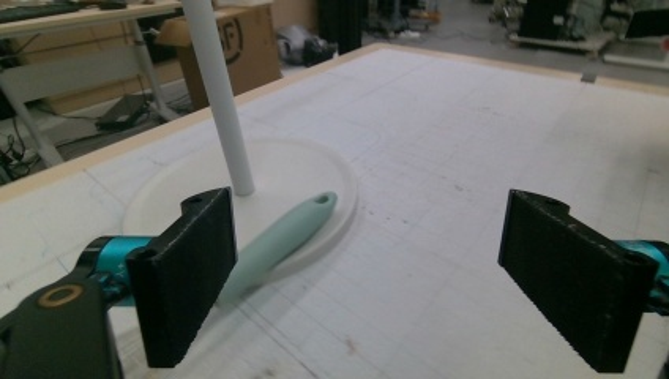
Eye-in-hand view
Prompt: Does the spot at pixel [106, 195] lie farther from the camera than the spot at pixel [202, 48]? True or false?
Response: true

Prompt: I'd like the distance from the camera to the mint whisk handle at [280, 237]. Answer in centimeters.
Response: Approximately 24 cm.

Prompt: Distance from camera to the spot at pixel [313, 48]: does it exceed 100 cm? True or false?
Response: true

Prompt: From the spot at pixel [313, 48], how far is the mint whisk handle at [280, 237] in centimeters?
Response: Around 246 cm, point to point.

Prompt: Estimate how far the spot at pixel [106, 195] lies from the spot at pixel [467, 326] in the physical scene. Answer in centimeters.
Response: That's roughly 35 cm.

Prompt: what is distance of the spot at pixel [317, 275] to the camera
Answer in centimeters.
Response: Roughly 25 cm from the viewpoint.

